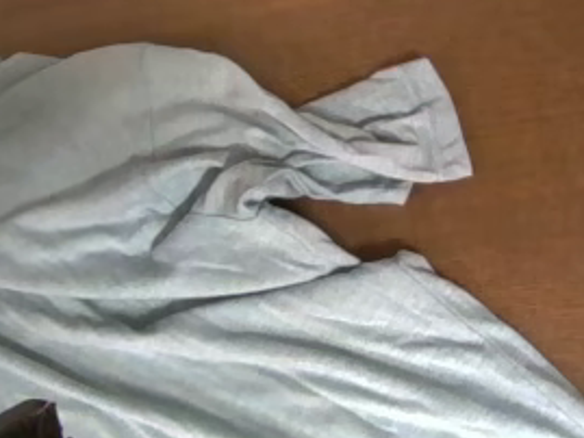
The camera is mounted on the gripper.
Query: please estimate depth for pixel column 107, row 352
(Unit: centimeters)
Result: 42.7
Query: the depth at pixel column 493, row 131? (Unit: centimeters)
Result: 39.0
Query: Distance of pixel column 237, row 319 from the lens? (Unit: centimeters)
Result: 40.8
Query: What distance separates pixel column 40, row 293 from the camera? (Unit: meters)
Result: 0.443
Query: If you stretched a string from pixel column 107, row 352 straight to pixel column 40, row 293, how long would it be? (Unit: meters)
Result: 0.056
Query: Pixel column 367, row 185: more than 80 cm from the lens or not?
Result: no
